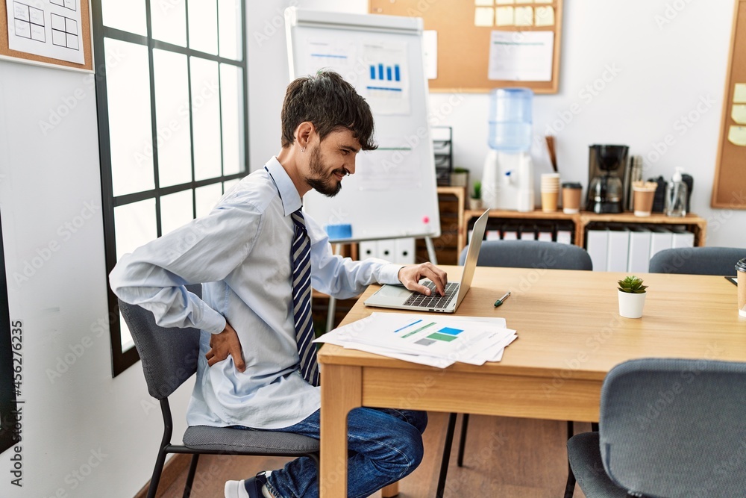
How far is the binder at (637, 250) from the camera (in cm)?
317.8
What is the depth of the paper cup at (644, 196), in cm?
324.2
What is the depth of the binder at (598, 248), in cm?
320.9
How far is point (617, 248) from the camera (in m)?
3.189
